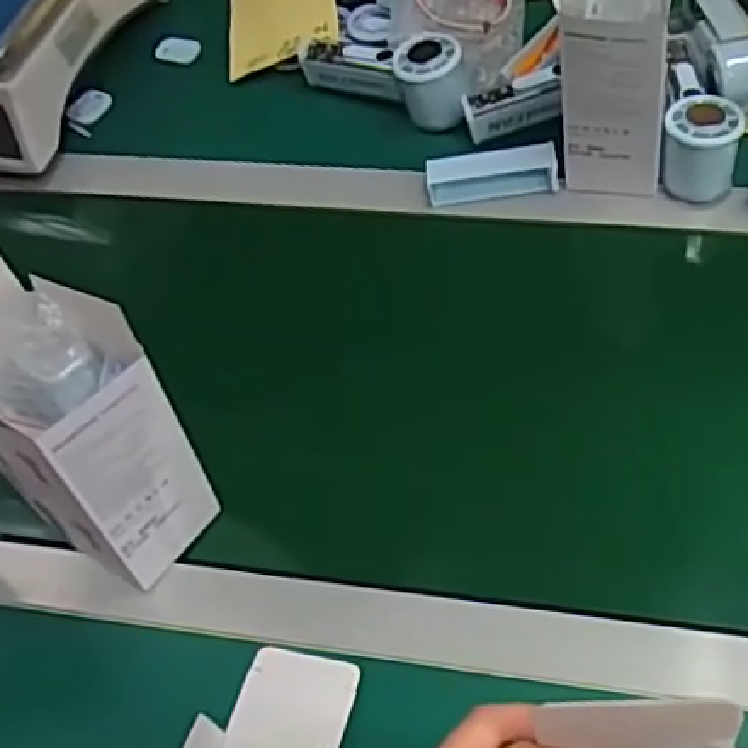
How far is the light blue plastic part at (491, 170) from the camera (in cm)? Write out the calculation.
Endpoints: (425, 185), (558, 166)
Physical span ≈ 10.4 cm
Span in the image = √((558 - 425)² + (185 - 166)²) = 134 px
Focal length ≈ 950 px
Distance = focal length × physical span / span in the image = 950 × 10.4 / 134 = 73.7 cm
